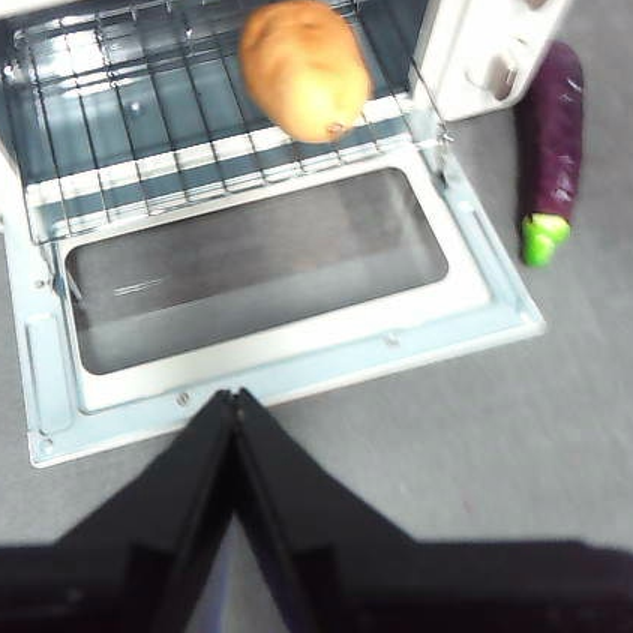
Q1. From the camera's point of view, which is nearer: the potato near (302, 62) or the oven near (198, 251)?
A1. The potato.

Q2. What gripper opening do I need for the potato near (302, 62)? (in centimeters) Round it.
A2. 6 centimeters.

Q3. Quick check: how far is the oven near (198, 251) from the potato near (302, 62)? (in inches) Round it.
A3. 6 inches.

